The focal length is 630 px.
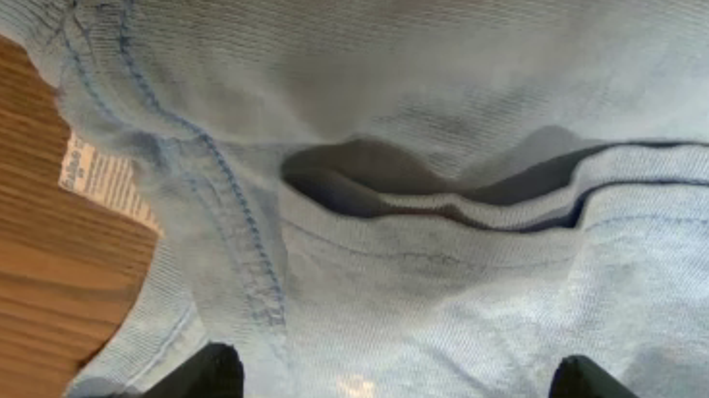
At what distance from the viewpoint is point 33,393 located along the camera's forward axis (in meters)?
0.212

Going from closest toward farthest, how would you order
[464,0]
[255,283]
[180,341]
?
[464,0] < [255,283] < [180,341]

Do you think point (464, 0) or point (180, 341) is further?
point (180, 341)

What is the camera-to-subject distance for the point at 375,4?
103 millimetres

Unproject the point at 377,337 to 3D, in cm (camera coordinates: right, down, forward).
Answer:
(0.6, 3.4, 15.7)

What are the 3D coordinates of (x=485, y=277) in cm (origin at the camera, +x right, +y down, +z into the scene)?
(3.0, 1.7, 14.0)

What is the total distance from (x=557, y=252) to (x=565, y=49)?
48mm

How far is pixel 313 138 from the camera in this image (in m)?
0.120

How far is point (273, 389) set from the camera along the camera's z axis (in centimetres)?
17.8

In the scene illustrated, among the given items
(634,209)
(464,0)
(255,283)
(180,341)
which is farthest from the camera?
(180,341)

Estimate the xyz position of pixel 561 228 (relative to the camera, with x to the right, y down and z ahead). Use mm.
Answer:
(44, 6, 131)

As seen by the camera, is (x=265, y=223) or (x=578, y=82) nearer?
(x=578, y=82)

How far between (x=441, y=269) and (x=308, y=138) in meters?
0.044

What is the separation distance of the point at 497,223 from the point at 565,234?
0.048ft

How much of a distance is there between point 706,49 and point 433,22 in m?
0.049

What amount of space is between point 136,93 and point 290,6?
0.111ft

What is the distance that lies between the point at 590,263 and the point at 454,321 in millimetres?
35

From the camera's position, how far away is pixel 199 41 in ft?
0.350

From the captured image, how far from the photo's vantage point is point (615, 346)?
155 millimetres

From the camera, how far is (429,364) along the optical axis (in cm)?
16.2

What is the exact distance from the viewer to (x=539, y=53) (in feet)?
0.348

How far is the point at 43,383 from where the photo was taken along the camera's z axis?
208mm
